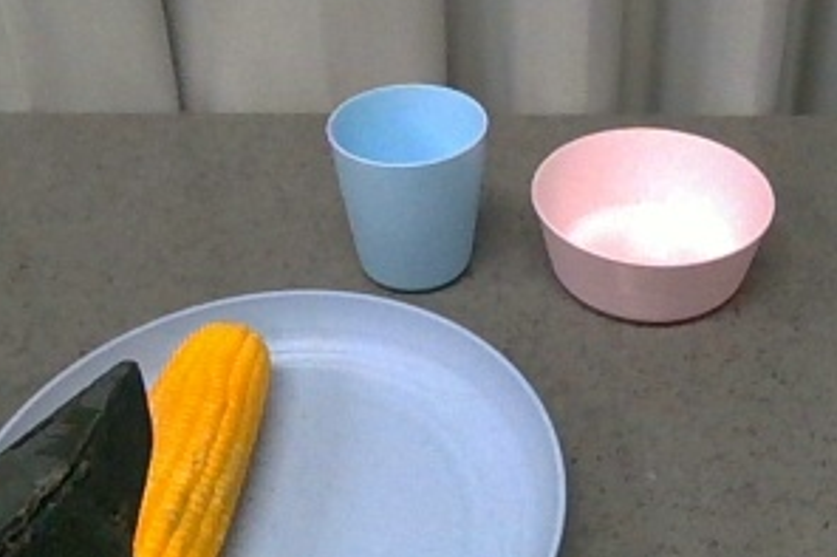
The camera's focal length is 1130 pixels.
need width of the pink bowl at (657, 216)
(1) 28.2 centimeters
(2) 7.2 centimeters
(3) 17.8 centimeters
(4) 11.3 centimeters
4
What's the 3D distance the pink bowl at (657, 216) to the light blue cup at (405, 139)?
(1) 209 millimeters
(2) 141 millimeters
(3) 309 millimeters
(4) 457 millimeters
2
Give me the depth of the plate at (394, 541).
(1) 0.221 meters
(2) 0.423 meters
2
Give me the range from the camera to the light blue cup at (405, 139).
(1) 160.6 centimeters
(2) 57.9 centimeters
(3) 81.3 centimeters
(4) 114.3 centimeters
2
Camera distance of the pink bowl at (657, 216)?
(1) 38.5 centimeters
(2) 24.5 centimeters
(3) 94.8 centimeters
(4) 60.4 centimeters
4
